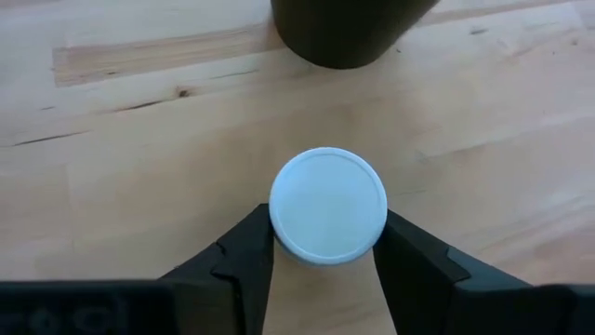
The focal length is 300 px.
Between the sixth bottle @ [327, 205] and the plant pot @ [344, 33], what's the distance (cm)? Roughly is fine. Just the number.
10
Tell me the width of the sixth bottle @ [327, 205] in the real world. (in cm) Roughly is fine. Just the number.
4
